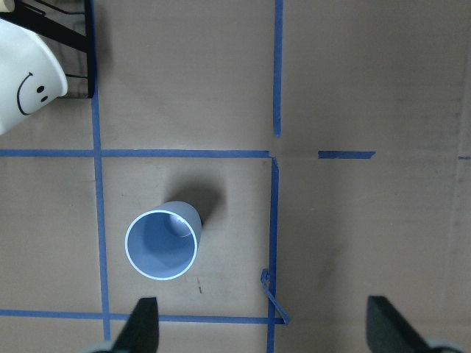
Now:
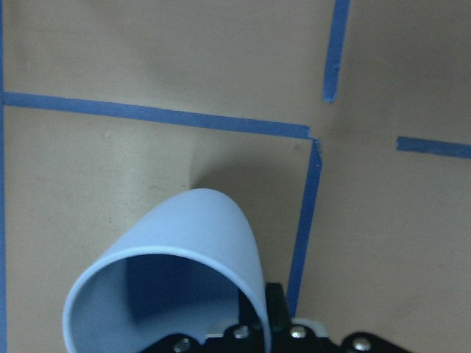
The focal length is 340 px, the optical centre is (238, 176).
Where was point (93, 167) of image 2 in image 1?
[152, 185]
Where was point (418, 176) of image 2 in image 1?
[333, 171]
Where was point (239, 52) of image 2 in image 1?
[226, 115]
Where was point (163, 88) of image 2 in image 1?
[187, 138]
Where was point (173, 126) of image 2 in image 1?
[194, 158]
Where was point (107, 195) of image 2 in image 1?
[161, 200]
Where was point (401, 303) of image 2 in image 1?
[336, 246]
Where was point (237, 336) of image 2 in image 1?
on the gripper
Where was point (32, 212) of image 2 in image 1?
[119, 215]
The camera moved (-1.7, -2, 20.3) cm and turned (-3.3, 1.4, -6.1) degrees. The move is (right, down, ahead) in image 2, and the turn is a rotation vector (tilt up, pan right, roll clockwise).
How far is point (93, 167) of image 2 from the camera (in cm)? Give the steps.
Match in image 1: (152, 185)
Lens distortion: small
Without the rotation = (152, 185) rotated by (3.3, -1.4, 6.1) degrees = (144, 156)
Shift in x = 144 − 93 = 51 px
Pixels from centre = 144 − 238 = -94 px
Depth = (focal length × move right − pixels from centre × move ahead) / shift = (340 × (-1.7) − (-94) × 20.3) / 51 = (-578 − (-1908.2)) / 51 = 1330.2 / 51 = 26.1 cm
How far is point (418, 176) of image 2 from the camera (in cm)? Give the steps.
Match in image 1: (333, 171)
Lens distortion: small
Without the rotation = (333, 171) rotated by (3.3, -1.4, 6.1) degrees = (325, 161)
Shift in x = 325 − 418 = -93 px
Pixels from centre = 325 − 238 = 87 px
Depth = (focal length × move right − pixels from centre × move ahead) / shift = (340 × (-1.7) − 87 × 20.3) / (-93) = (-578 − 1766.1) / (-93) = -2344.1 / (-93) = 25.2 cm
